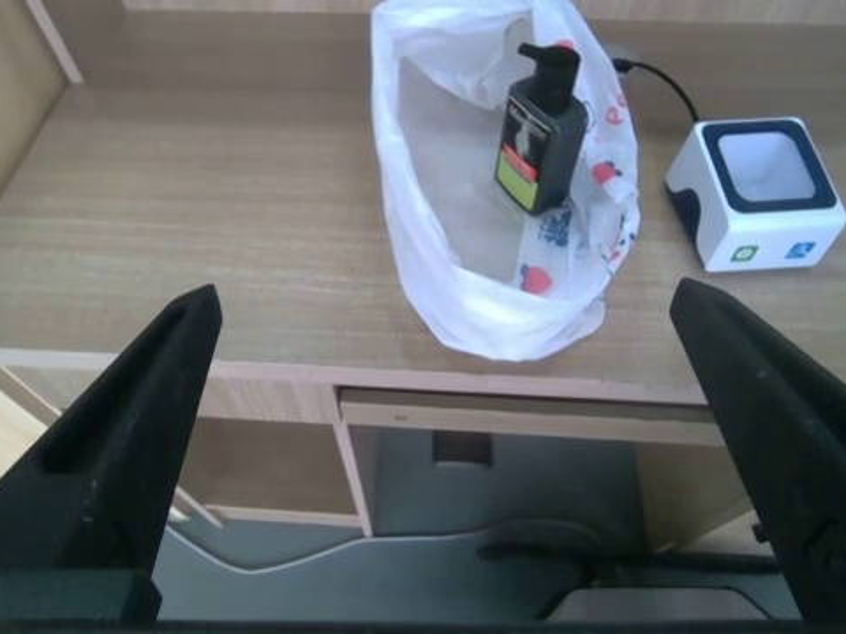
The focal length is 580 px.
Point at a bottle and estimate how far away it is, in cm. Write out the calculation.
Location: (543, 120)
Edges: (530, 212), (558, 47)
Size in pixels = √((558 - 530)² + (212 - 47)²) = 167 px
Physical size ≈ 12.8 cm
Distance from the camera = focal length · physical size / size in pixels = 580 · 12.8 / 167 = 44.5 cm
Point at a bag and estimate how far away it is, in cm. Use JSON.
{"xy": [543, 270], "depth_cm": 45.1}
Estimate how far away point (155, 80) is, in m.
0.596
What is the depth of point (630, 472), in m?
1.076
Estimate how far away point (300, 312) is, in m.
0.439
